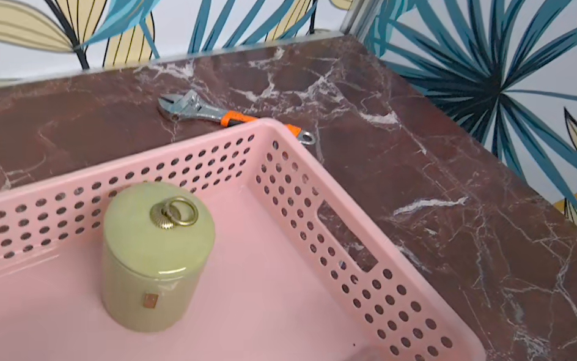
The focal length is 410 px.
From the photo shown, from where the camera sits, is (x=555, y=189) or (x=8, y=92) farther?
(x=555, y=189)

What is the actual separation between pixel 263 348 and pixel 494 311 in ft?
0.872

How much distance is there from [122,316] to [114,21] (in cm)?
38.2

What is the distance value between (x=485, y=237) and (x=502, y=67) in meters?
0.292

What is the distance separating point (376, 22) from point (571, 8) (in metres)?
0.286

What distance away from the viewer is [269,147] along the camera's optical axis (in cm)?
42.0

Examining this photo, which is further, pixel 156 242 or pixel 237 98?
pixel 237 98

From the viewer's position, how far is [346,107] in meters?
0.647

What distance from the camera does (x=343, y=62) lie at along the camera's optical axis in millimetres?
743

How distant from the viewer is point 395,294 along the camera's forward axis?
361mm

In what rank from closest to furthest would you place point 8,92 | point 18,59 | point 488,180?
point 8,92 < point 18,59 < point 488,180

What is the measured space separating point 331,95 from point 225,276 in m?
0.366

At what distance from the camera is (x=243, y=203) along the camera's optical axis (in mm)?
440

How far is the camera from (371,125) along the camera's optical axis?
64.2 centimetres

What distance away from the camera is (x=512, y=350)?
1.504ft

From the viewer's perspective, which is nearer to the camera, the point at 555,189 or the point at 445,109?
the point at 555,189

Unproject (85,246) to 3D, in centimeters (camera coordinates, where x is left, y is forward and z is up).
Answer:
(17.9, 33.0, -5.4)

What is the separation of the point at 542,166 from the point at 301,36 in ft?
1.374

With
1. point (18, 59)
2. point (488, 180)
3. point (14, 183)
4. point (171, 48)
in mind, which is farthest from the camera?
point (488, 180)

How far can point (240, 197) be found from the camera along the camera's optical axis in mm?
443

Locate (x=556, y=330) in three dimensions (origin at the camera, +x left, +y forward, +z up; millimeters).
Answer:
(-265, 502, -148)

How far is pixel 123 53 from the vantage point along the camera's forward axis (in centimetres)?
55.1

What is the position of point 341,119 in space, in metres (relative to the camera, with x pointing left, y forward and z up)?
(-0.066, 0.624, 0.079)
